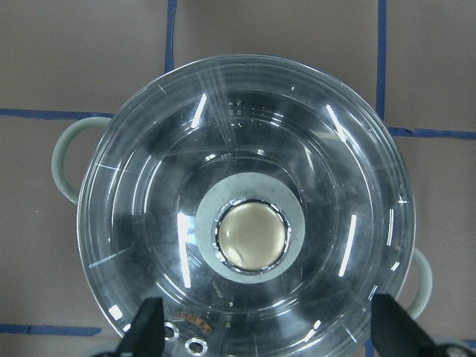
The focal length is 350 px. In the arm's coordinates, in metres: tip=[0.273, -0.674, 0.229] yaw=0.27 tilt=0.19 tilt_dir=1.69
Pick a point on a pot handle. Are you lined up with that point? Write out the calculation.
Pot handle: at (417, 306)
Spot straight below the gripper: (258, 284)
Error right in the picture ~ 0.127 m
Error up in the picture ~ -0.035 m
Picture right, in the arm's axes = (cos(yaw), sin(yaw)) = (cos(0.27), sin(0.27)) = (0.964, 0.267)
Picture up, in the arm's axes = (-sin(yaw), cos(yaw)) = (-0.267, 0.964)
Move = error right * picture right + error up * picture up = 0.127 * (0.964, 0.267) + (-0.035) * (-0.267, 0.964) = (0.132, 0.000) m
Goal = tip + move = (0.273, -0.674) + (0.132, 0.000) = (0.405, -0.674) m
Length of the move = sqrt(0.132**2 + 0.000**2) = 0.132 m
Lined up (within 0.02 m)? 0.132 >= 0.02, so no
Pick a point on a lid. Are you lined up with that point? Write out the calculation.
Lid: at (247, 198)
Spot straight below the gripper: (258, 284)
Error right in the picture ~ -0.006 m
Error up in the picture ~ 0.048 m
Picture right, in the arm's axes = (cos(yaw), sin(yaw)) = (cos(0.27), sin(0.27)) = (0.964, 0.267)
Picture up, in the arm's axes = (-sin(yaw), cos(yaw)) = (-0.267, 0.964)
Move = error right * picture right + error up * picture up = -0.006 * (0.964, 0.267) + 0.048 * (-0.267, 0.964) = (-0.019, 0.045) m
Goal = tip + move = (0.273, -0.674) + (-0.019, 0.045) = (0.254, -0.629) m
Length of the move = sqrt((-0.019)**2 + 0.045**2) = 0.049 m
Lined up (within 0.02 m)? 0.049 >= 0.02, so no
